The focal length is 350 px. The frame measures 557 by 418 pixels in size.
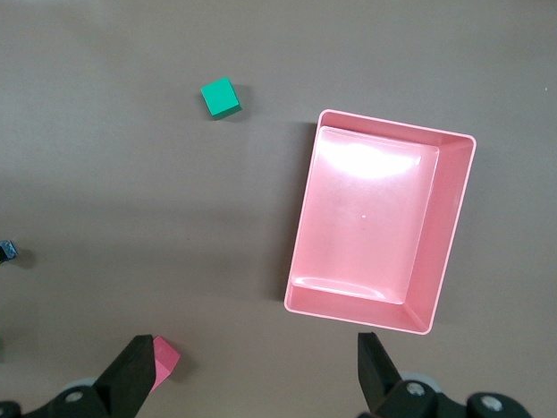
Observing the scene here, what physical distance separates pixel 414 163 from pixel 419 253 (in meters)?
0.164

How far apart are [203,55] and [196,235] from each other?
0.322 metres

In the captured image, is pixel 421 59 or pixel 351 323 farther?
pixel 351 323

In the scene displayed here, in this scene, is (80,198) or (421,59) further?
(80,198)

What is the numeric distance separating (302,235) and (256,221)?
9.0cm

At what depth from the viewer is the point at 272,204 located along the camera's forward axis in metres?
0.637

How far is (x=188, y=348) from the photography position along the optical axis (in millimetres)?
678

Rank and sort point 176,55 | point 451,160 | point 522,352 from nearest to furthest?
1. point 451,160
2. point 176,55
3. point 522,352

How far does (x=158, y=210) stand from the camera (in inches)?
25.38

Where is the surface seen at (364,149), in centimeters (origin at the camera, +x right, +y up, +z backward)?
(15.3, 10.6, -61.6)

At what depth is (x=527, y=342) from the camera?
0.654 meters

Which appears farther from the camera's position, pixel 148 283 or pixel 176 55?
pixel 148 283

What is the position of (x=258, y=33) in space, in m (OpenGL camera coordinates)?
(-0.034, 0.304, -0.599)

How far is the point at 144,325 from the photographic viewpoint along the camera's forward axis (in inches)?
26.54

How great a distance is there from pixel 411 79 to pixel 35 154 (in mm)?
696

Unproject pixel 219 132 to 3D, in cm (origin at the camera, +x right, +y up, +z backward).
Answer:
(-10.6, 13.6, -62.3)

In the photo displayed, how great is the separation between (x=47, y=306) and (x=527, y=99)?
3.185ft

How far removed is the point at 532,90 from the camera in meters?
0.597

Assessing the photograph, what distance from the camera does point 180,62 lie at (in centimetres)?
61.0

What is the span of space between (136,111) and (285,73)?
27.6cm

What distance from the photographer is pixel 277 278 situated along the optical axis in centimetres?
65.4

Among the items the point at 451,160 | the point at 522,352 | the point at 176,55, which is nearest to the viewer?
the point at 451,160

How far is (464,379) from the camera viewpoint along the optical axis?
26.29 inches
